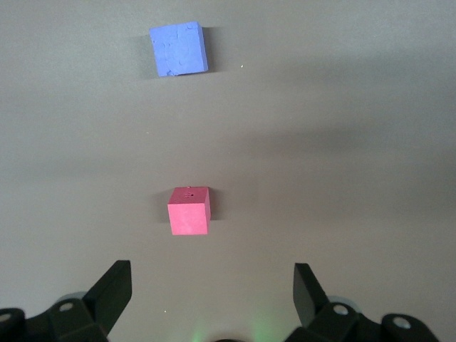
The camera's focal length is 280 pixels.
Should a stitched panorama frame go on the left or right edge to reveal more space on the purple cube at (179,48)'s side of the gripper?
=> left
Were the red-pink cube at (189,211) moved across to the gripper's other side, would it appear right of the gripper in the image?
=> yes
Which of the purple cube at (179,48) or the red-pink cube at (189,211) sits with a smaller gap to the image's lower border?
=> the red-pink cube
As seen from the camera, a string stretched from the gripper to the purple cube at (179,48) would run in which direction, left or right?
=> left
